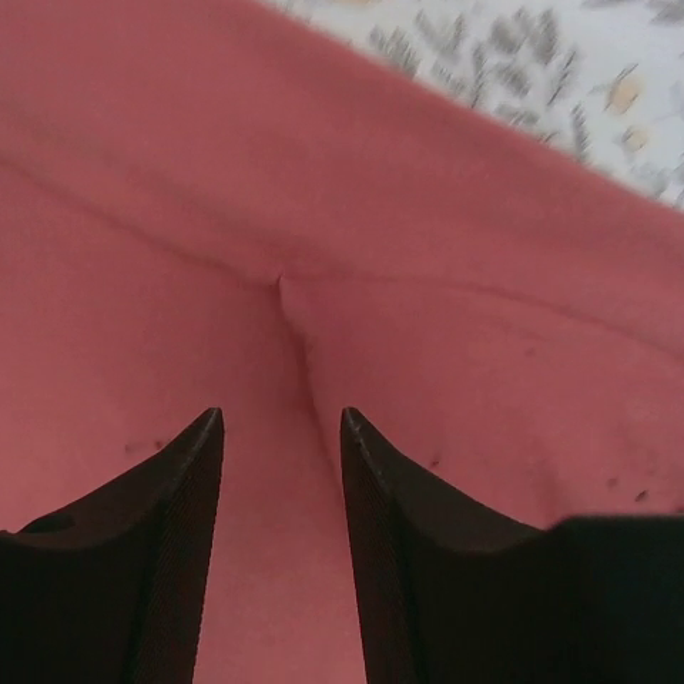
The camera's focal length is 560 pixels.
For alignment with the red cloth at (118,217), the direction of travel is left.
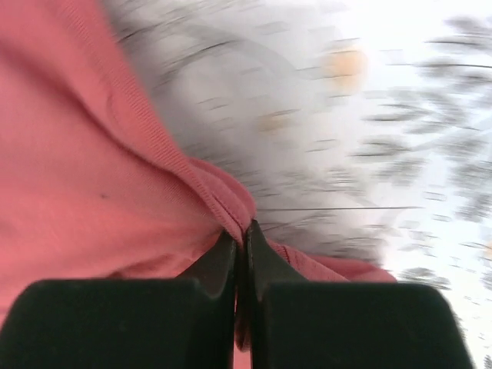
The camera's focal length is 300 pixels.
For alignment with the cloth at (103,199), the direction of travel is left.
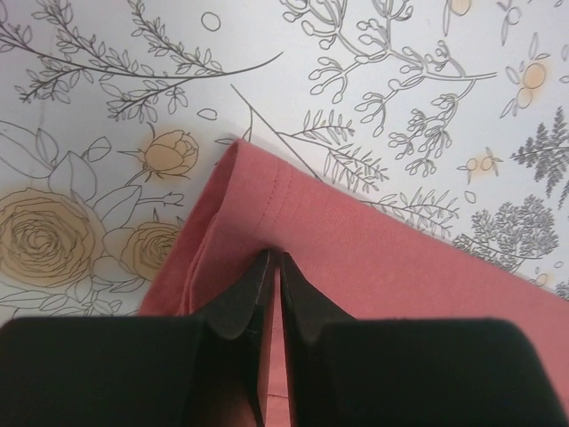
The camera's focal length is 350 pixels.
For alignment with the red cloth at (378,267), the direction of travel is right.
